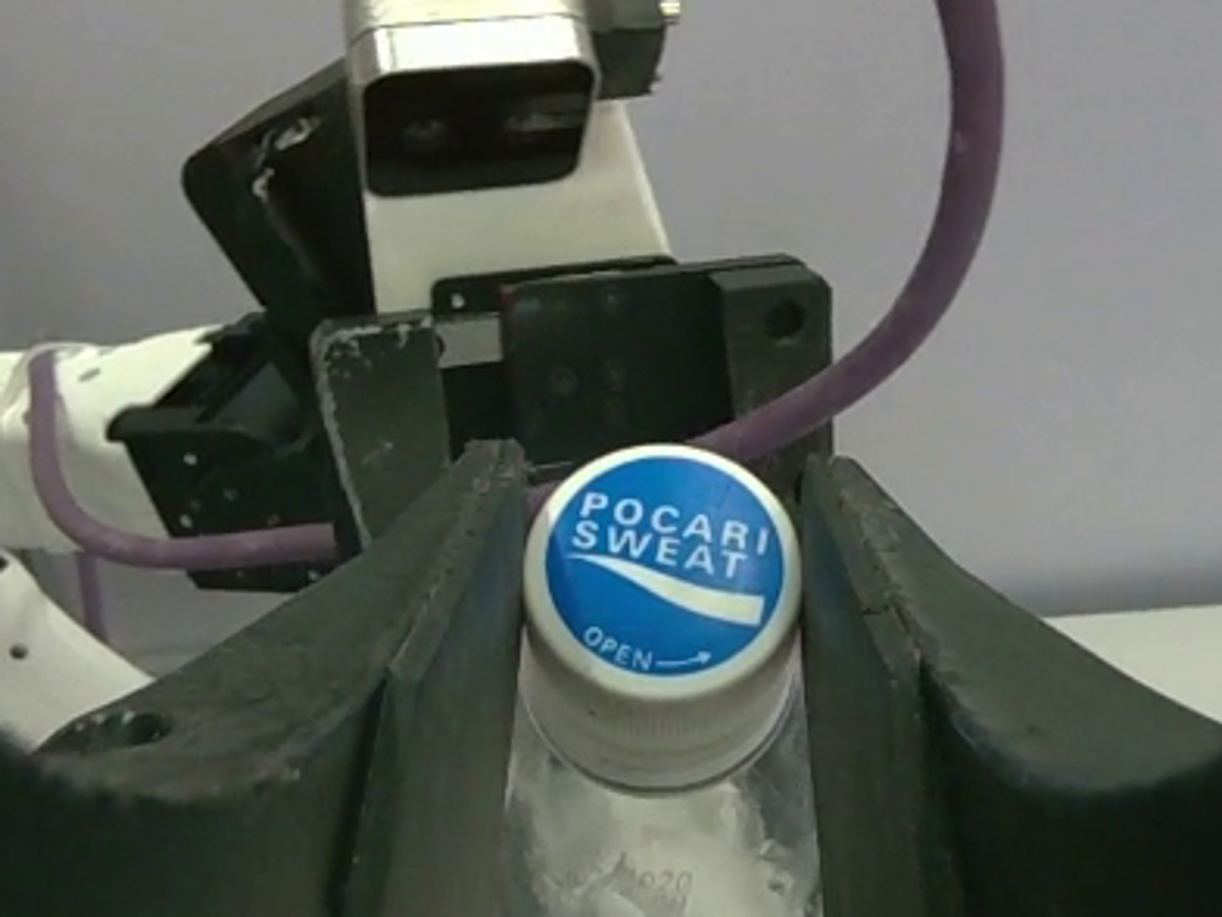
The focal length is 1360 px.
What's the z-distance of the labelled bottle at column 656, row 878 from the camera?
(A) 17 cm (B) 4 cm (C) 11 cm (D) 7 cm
A
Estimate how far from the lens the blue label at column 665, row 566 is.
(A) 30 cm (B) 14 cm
B
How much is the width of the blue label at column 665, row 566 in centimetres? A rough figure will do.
2 cm
